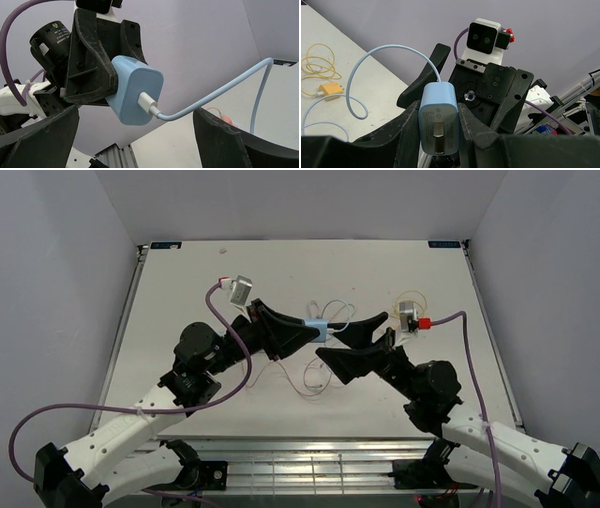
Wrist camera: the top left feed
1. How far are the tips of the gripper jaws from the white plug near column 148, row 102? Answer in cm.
2.5cm.
